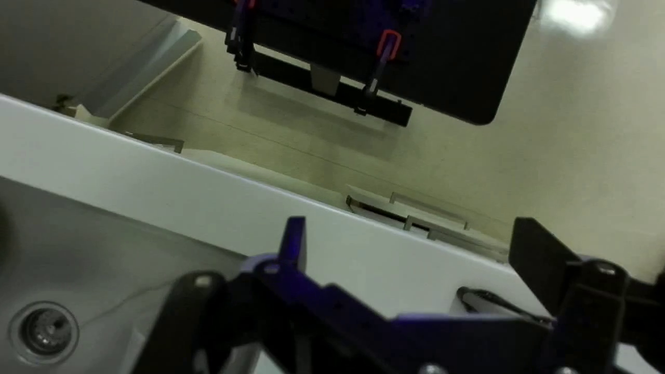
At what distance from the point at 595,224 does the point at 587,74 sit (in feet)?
2.01

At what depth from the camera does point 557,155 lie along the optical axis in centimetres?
153.8

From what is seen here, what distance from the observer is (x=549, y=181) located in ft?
5.06

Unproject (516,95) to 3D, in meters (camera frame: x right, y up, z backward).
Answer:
(0.711, 0.366, -1.506)

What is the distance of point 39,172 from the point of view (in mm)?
542

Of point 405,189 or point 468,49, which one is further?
point 405,189

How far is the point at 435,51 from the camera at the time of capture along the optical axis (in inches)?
22.73

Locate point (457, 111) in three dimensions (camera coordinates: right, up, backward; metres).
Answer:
(0.189, 0.119, -0.593)

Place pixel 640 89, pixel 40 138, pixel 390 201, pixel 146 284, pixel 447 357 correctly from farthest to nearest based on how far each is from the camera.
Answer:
pixel 640 89
pixel 390 201
pixel 146 284
pixel 40 138
pixel 447 357

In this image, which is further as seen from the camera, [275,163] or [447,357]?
[275,163]

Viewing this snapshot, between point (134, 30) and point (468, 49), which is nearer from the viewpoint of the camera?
point (468, 49)

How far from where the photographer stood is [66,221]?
2.050ft

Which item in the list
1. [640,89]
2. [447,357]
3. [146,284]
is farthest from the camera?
[640,89]

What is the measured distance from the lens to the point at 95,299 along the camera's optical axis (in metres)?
0.66

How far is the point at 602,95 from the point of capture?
60.56 inches

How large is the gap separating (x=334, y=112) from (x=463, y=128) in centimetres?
50.7

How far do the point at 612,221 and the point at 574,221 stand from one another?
0.17m

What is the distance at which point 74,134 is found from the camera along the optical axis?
53.8 cm

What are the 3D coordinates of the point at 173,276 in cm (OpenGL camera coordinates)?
(-27.1, -14.8, -63.7)

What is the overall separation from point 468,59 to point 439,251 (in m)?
0.29

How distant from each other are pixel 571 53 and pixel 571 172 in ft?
1.56

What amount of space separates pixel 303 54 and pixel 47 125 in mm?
379

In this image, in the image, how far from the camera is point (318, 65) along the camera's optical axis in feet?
1.96
